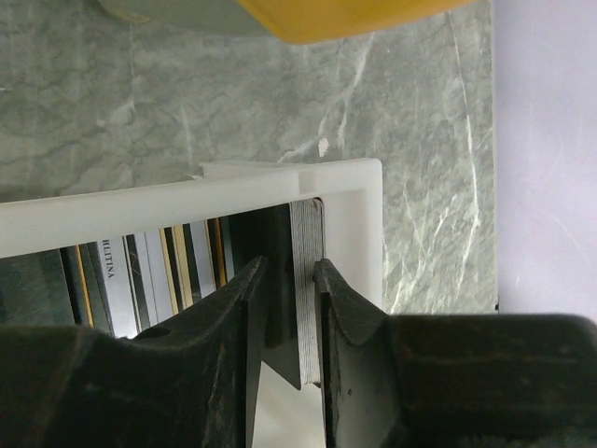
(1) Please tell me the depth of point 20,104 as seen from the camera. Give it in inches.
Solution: 5.2 inches
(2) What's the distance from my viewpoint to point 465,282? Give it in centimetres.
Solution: 33.9 centimetres
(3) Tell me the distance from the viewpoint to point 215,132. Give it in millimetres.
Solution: 176 millimetres
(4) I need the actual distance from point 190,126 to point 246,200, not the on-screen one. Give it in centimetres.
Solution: 6.9 centimetres
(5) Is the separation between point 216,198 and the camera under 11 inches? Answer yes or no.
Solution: Yes
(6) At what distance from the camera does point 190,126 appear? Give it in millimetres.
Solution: 168 millimetres
